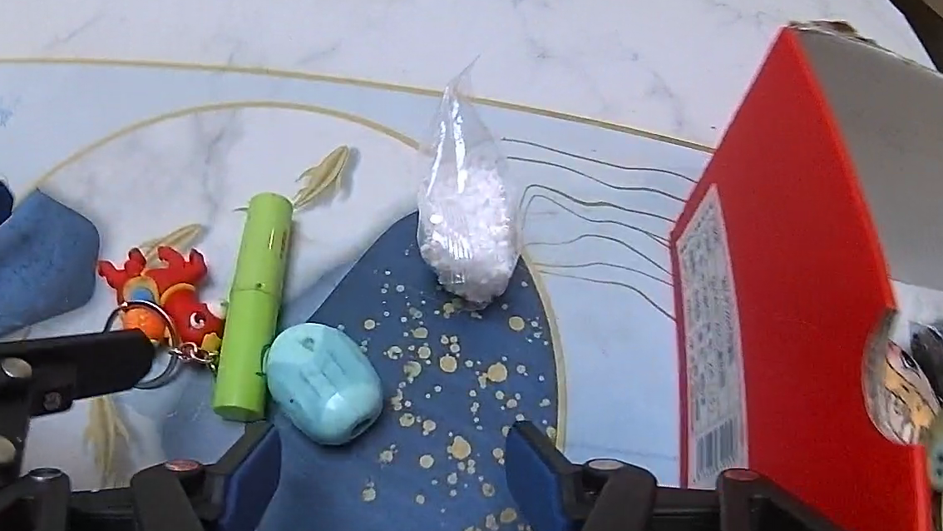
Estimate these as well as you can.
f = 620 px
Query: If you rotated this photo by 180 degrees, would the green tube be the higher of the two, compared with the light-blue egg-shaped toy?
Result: no
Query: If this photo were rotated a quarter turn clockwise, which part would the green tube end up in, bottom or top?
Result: top
